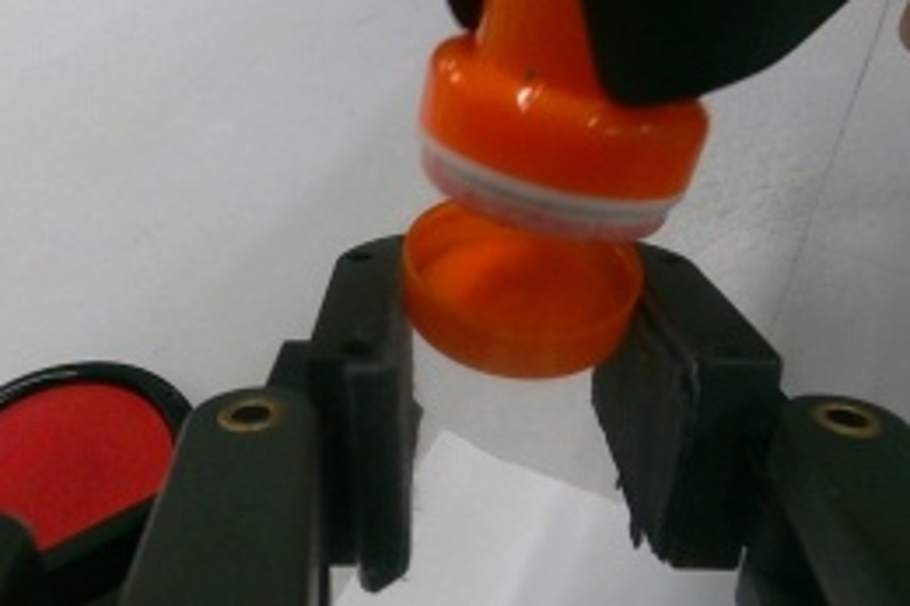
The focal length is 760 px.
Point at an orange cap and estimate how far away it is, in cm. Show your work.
Pixel: (519, 285)
Edges: (404, 272), (629, 325)
Size in pixels = √((629 - 404)² + (325 - 272)²) = 231 px
Physical size ≈ 2.9 cm
Distance from the camera = focal length × physical size / size in pixels = 760 × 2.9 / 231 = 9.5 cm
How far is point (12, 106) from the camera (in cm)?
26.9
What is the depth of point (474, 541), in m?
0.17
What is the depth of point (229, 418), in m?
0.08
